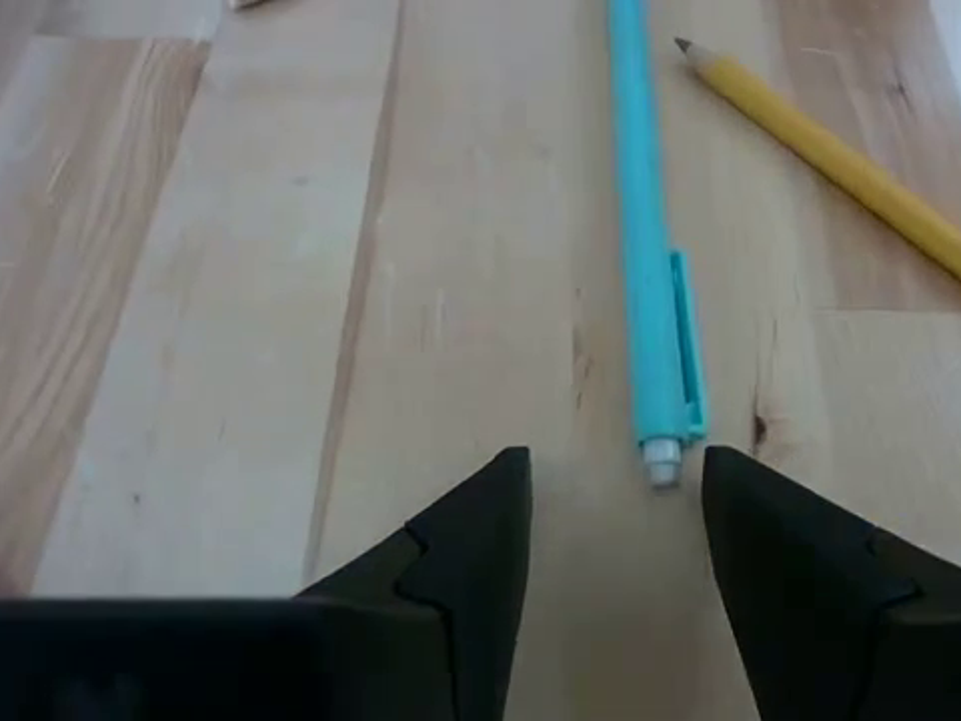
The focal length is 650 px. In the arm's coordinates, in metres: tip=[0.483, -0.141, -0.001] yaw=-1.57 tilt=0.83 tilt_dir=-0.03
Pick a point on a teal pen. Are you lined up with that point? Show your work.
Teal pen: at (667, 381)
Going straight down, the gripper lands at: (622, 480)
Error right in the picture ~ 0.008 m
Error up in the picture ~ 0.017 m
Picture right, in the arm's axes = (cos(yaw), sin(yaw)) = (cos(-1.57), sin(-1.57)) = (0.001, -1.000)
Picture up, in the arm's axes = (-sin(yaw), cos(yaw)) = (1.000, 0.001)
Move = error right * picture right + error up * picture up = 0.008 * (0.001, -1.000) + 0.017 * (1.000, 0.001) = (0.017, -0.008) m
New position = tip + move = (0.483, -0.141) + (0.017, -0.008) = (0.500, -0.149) m
Distance to move = sqrt(0.017**2 + (-0.008)**2) = 0.019 m
Lined up (within 0.02 m)? 0.019 < 0.02, so yes
